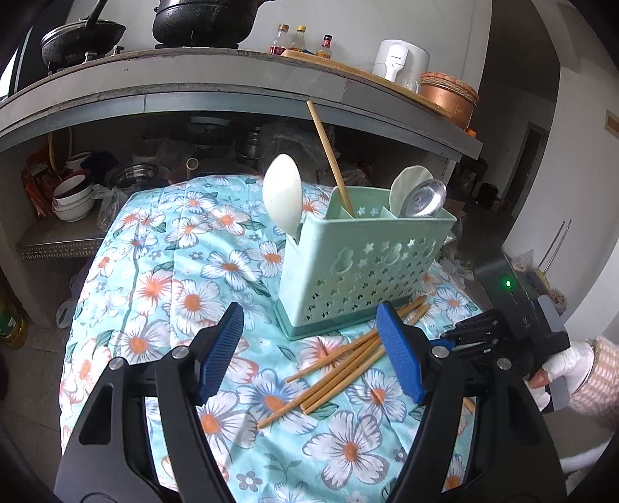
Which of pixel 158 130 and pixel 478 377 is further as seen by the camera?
pixel 158 130

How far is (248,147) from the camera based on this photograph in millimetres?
828

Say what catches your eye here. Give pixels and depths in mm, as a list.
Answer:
- green holder (360,271): 212 mm
- soft quilt (163,279): 228 mm

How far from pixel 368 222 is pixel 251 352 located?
15.1 cm

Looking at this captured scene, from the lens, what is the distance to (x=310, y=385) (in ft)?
0.629

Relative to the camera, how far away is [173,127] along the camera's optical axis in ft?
2.146

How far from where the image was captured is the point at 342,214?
0.239 m

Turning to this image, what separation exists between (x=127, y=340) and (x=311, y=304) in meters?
0.181

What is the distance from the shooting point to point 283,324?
9.76 inches

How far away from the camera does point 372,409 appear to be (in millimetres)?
177

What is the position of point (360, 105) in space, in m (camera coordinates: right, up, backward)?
(0.103, 0.292, -0.425)

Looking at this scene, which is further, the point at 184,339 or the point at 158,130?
the point at 158,130

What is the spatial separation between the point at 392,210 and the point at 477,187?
187.11 inches

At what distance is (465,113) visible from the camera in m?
0.556

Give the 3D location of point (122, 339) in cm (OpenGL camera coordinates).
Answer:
(-17.3, -8.5, -15.4)

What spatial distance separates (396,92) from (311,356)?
0.539 metres

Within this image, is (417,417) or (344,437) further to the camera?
(417,417)

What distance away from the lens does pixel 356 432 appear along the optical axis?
15.6 centimetres
